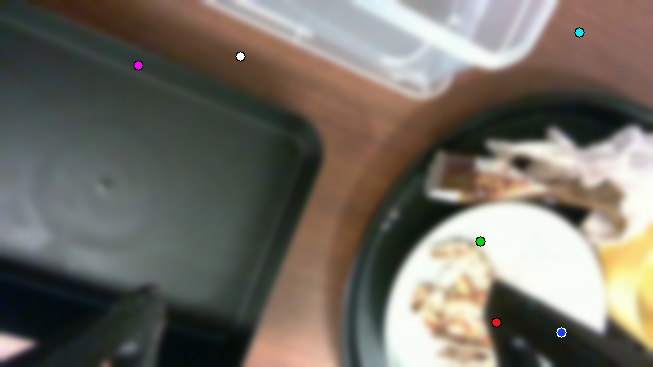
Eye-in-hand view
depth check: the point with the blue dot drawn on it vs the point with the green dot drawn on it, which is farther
the point with the green dot drawn on it
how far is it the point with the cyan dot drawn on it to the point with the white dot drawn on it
28.6 cm
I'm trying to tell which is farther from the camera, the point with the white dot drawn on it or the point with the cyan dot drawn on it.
the point with the cyan dot drawn on it
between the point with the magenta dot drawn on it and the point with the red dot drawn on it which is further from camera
the point with the magenta dot drawn on it
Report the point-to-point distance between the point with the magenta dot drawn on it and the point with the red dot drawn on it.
25.6 cm
